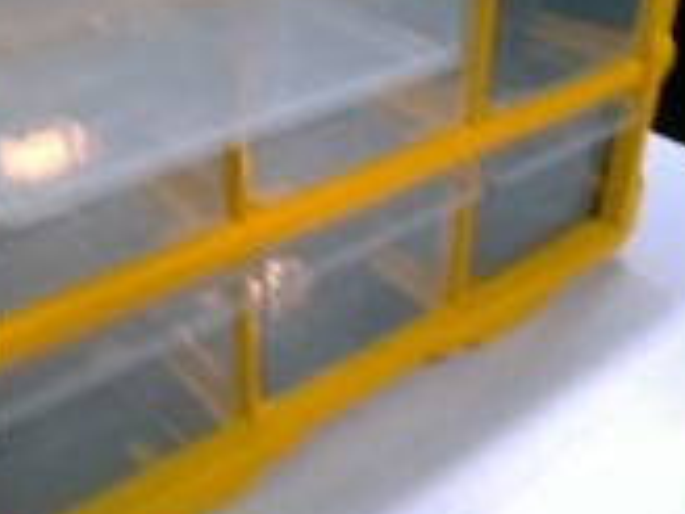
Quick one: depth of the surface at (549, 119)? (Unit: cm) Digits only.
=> 41.2
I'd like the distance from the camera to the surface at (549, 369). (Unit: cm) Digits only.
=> 43.9
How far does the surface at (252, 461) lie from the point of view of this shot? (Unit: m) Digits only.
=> 0.366
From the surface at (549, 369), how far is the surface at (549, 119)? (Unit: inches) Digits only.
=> 4.7
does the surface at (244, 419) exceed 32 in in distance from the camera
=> No
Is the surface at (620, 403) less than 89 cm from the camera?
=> Yes
